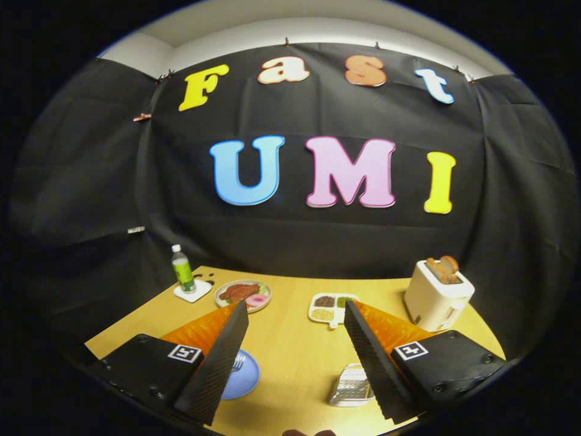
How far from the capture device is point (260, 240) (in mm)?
849

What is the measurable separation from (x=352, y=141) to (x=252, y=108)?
46.2cm

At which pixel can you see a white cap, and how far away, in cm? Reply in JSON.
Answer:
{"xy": [177, 248], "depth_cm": 63.9}

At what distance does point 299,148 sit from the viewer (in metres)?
0.74

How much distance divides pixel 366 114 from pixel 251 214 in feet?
2.25

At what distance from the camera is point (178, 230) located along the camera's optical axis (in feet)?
3.04

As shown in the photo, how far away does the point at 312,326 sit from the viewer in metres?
0.48

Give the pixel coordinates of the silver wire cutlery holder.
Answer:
[351,386]

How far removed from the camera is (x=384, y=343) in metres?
0.07

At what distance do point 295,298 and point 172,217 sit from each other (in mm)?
769

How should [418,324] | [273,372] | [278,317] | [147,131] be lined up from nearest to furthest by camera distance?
[273,372], [418,324], [278,317], [147,131]

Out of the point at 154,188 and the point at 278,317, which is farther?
the point at 154,188

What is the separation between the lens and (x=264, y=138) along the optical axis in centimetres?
75.4

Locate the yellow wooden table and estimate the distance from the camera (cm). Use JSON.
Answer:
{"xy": [296, 354], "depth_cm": 36.4}

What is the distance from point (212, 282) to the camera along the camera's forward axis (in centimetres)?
76.5

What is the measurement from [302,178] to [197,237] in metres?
0.61

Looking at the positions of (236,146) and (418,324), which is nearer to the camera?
(418,324)

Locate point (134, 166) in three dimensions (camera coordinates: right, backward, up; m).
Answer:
(-0.869, -0.814, 0.337)

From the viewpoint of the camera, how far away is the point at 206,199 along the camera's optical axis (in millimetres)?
856

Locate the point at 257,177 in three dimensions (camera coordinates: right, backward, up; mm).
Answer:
(-136, -794, 190)

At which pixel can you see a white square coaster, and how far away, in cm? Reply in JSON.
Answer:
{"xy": [192, 292], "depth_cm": 65.2}

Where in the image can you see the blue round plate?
(240,375)
